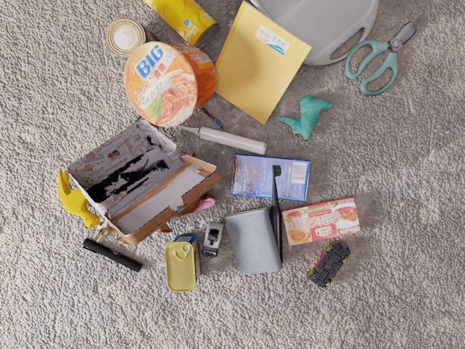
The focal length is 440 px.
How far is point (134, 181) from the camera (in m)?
0.72
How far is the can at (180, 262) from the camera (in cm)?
90.7
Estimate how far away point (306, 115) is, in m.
0.89
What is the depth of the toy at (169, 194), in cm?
88.2
